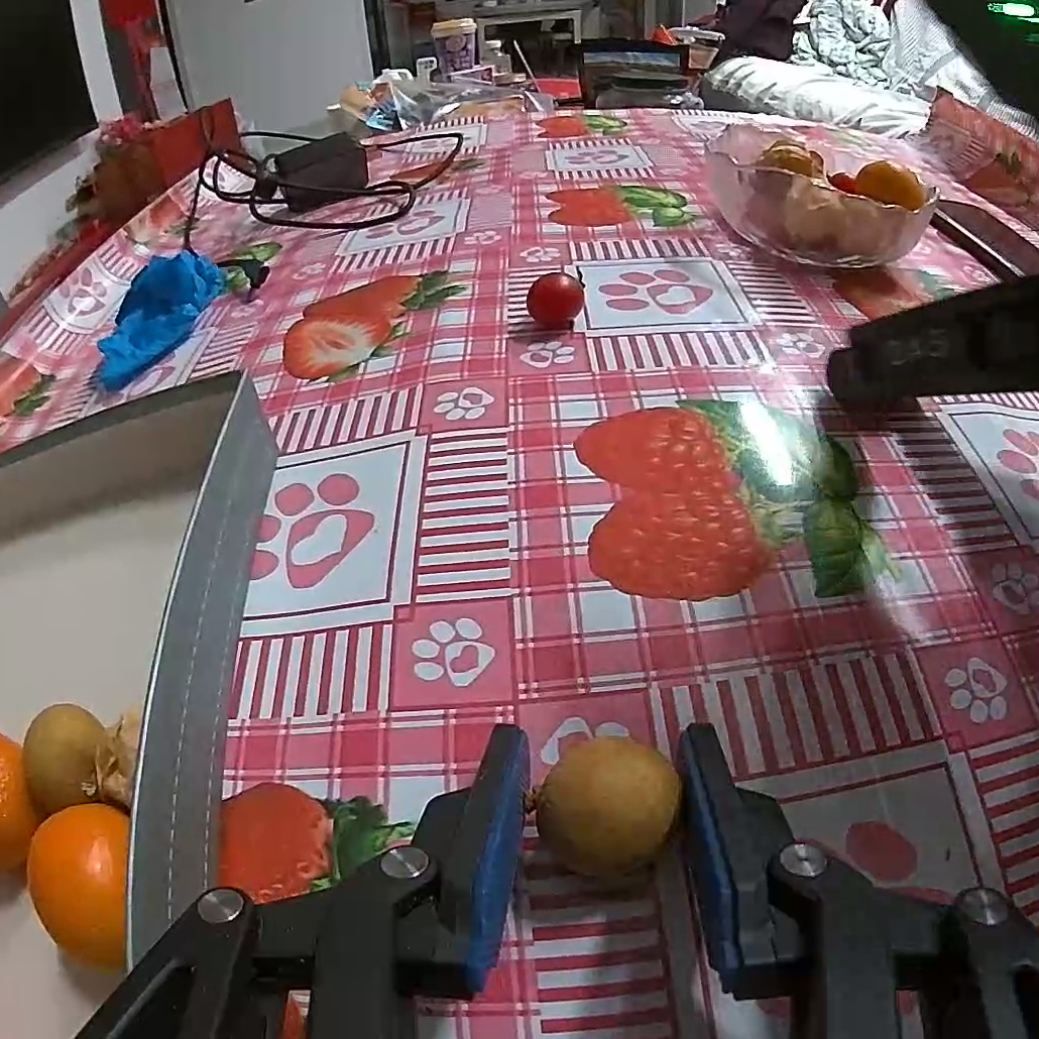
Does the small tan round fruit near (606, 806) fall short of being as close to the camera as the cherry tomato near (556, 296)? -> no
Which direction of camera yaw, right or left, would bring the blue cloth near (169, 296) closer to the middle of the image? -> left
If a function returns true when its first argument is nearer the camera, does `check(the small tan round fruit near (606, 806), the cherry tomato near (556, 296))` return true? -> yes
